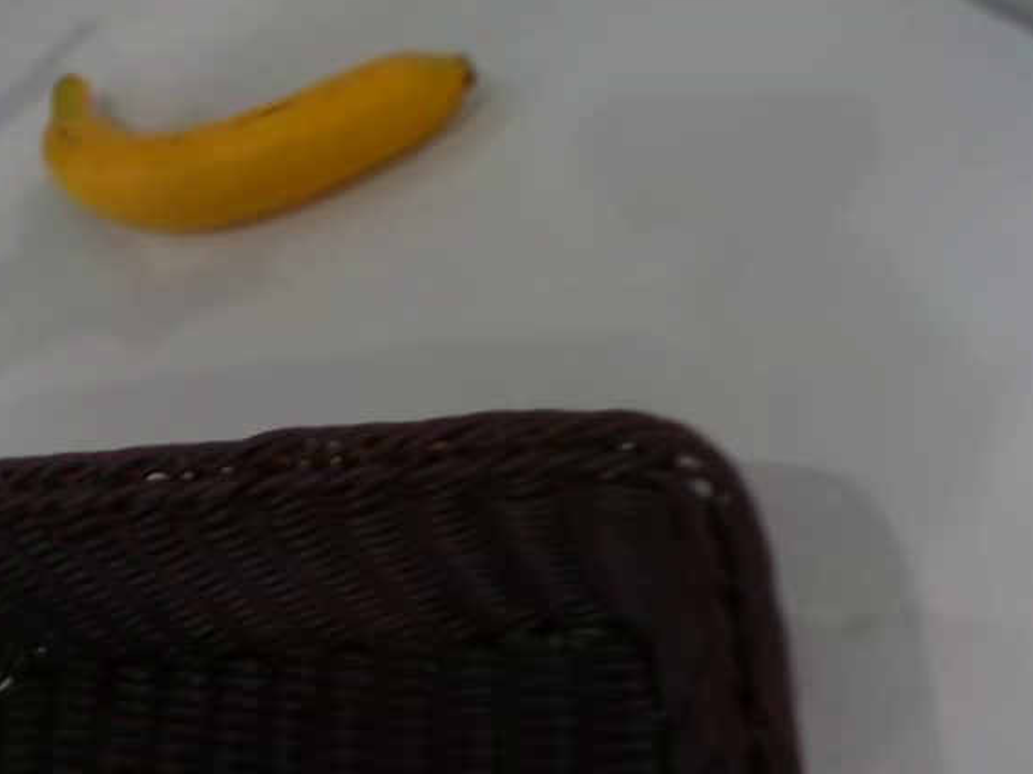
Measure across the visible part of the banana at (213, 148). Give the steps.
True size ≈ 16.3 cm
Edges: (46, 158), (431, 135)
Size in pixels = √((431 - 46)² + (158 - 135)²) = 386 px
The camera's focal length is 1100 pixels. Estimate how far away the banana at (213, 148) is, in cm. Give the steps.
Distance from the camera = focal length · true size / size in pixels = 1100 · 16.3 / 386 = 46.5 cm
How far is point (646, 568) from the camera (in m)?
0.321
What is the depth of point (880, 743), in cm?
33.0
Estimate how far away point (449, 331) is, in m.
0.428
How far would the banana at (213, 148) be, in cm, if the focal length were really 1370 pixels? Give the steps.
Distance from the camera = focal length · true size / size in pixels = 1370 · 16.3 / 386 = 57.9 cm
